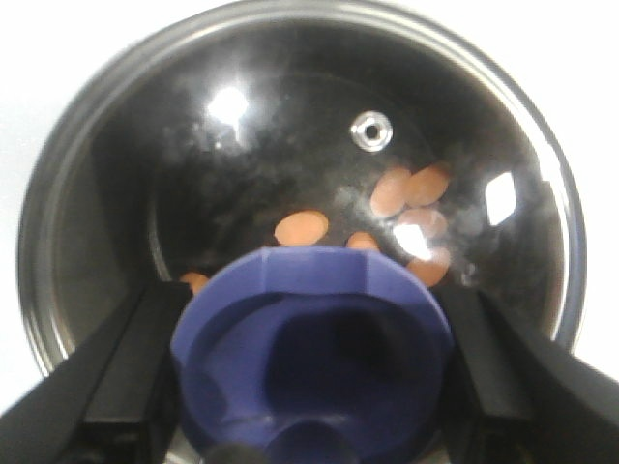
[request] Give me the depth of point (127, 58). Use a full sentence.
[reply] The estimated depth of point (127, 58) from the camera is 0.143 m.
[request] What's the as-the-crow-flies distance from point (434, 29) to point (101, 129)? Use a full sentence.
[reply] A straight line from point (434, 29) to point (101, 129) would be 0.103 m long.
[request] How far apart are point (296, 237) and point (127, 58) in real space, point to point? Tell me briefly.
[reply] The estimated distance from point (127, 58) to point (296, 237) is 0.117 m.
[request] Of point (342, 377) and point (411, 65), which one is farther from the camera? Use a full sentence.
[reply] Comparing point (411, 65) with point (342, 377), the object at greater depth is point (411, 65).
[request] Which sits in front relative to the camera, point (101, 129) or point (296, 237)? Use a full sentence.
[reply] Of point (101, 129) and point (296, 237), the lower depth value goes to point (101, 129).
[request] Judging from the image, how far is point (411, 65) from point (342, 377)? Tell me briefly.
[reply] The 3D distance between point (411, 65) and point (342, 377) comes to 0.095 m.
[request] Estimate the distance between the camera and point (286, 22). Use a full sentence.
[reply] Seen from the camera, point (286, 22) lies at a depth of 0.142 m.
